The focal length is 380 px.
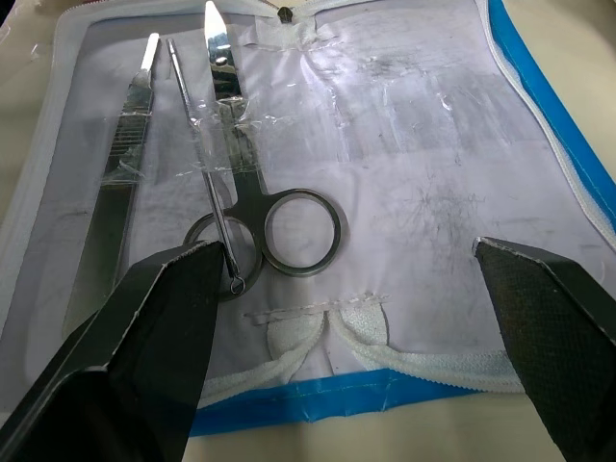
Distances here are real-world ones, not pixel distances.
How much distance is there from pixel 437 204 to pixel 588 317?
0.195ft

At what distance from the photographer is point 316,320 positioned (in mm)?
98

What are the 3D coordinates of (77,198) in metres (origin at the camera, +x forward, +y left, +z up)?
(0.114, 0.070, 0.008)

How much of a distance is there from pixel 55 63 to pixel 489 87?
0.160 metres

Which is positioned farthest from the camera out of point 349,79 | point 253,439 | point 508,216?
point 349,79

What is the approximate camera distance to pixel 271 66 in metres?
0.140

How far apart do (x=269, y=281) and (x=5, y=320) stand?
0.220 ft

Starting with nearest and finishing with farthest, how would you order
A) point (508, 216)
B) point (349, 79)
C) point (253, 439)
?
point (253, 439) < point (508, 216) < point (349, 79)

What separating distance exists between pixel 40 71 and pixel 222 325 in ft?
0.411

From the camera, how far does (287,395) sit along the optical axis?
8.8 centimetres

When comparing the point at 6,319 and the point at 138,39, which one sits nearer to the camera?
the point at 6,319

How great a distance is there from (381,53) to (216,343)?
117 millimetres

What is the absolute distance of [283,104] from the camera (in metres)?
0.131

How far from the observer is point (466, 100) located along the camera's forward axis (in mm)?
134

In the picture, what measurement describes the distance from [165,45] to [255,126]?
5.6 centimetres

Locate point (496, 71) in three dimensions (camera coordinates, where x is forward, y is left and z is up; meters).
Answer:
(0.142, -0.070, 0.058)

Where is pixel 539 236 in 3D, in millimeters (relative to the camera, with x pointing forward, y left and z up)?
(105, -64, -3)

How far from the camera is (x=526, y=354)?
7.7 cm

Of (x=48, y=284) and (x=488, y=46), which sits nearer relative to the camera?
(x=48, y=284)

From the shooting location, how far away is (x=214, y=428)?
8.5 cm

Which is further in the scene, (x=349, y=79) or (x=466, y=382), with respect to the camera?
(x=349, y=79)

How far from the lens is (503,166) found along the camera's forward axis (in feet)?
0.394

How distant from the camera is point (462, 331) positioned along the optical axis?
0.094 meters
